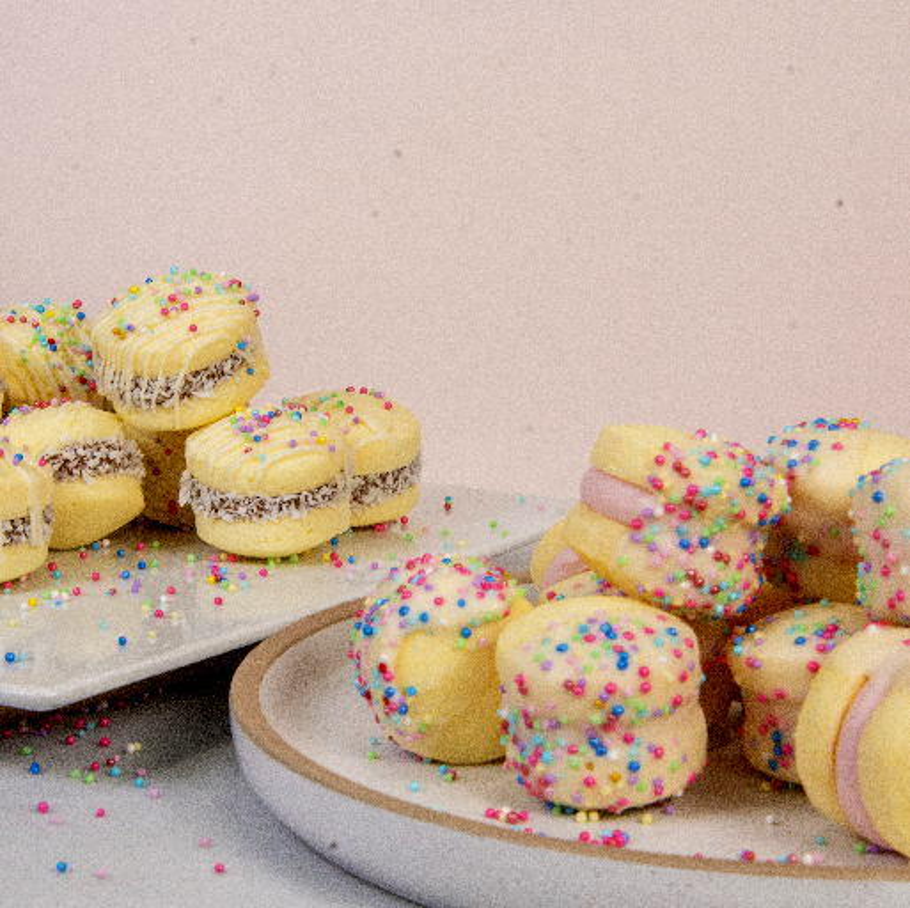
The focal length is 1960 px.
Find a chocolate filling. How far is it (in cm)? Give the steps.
Location: (256, 502)
Edges: (180, 500), (337, 500)
Span in the image = 337 - 180 = 157 px
Actual span ≈ 4.5 cm
Distance = focal length * actual span / span in the image = 1960 * 4.5 / 157 = 56.2 cm
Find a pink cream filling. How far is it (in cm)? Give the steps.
Location: (852, 754)
Edges: (854, 827), (873, 673)
Span in the image = sqrt((873 - 854)^2 + (827 - 673)^2) = 155 px
Actual span ≈ 3.0 cm
Distance = focal length * actual span / span in the image = 1960 * 3.0 / 155 = 37.9 cm
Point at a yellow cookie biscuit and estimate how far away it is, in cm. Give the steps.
Location: (676, 518)
Edges: (582, 481), (761, 552)
Span in the image = sqrt((761 - 582)^2 + (552 - 481)^2) = 193 px
Actual span ≈ 4.1 cm
Distance = focal length * actual span / span in the image = 1960 * 4.1 / 193 = 41.6 cm
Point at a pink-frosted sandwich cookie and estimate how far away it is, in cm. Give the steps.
Location: (602, 703)
Edges: (543, 605), (658, 798)
Span in the image = sqrt((658 - 543)^2 + (798 - 605)^2) = 225 px
Actual span ≈ 4.6 cm
Distance = focal length * actual span / span in the image = 1960 * 4.6 / 225 = 40.1 cm
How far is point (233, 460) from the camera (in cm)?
55.6
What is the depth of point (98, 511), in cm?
57.8
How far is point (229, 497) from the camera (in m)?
0.563
